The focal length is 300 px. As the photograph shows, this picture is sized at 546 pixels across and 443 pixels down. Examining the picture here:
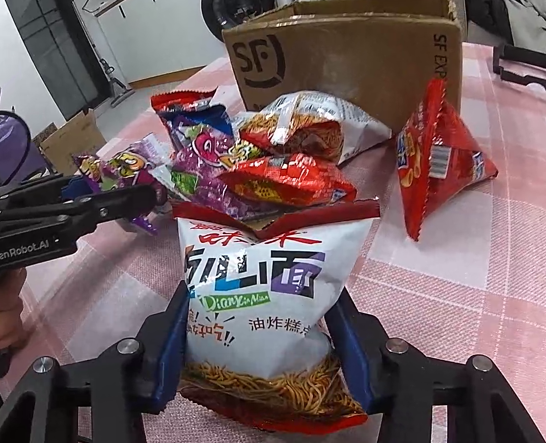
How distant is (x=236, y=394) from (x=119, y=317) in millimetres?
139

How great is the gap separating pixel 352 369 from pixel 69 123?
60.86 inches

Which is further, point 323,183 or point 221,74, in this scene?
point 221,74

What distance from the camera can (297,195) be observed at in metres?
0.15

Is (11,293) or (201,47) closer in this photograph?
(11,293)

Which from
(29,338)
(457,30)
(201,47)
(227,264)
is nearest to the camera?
(227,264)

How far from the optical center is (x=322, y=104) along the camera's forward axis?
16.9cm

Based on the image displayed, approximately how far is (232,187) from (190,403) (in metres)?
0.12

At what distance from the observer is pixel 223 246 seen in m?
0.10

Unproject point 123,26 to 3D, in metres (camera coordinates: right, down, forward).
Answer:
(-1.157, -1.530, 1.786)

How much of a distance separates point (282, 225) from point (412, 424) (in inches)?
3.07

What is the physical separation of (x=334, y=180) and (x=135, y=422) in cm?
15.8

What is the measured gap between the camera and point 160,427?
12.0 centimetres

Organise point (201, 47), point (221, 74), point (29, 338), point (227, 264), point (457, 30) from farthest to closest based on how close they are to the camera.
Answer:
point (201, 47), point (221, 74), point (29, 338), point (457, 30), point (227, 264)

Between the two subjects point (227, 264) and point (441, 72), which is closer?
point (227, 264)

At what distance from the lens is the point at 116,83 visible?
2.19 m

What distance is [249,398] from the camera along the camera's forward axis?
0.08 m

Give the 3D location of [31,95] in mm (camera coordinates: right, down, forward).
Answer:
(-1357, -706, 1180)

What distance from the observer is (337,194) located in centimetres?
17.9

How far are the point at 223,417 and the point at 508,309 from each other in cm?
15.2

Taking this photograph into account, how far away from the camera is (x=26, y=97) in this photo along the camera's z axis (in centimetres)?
115.8

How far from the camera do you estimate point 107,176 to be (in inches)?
7.16

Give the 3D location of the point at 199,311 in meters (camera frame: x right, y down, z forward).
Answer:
(-0.023, 0.028, 0.090)
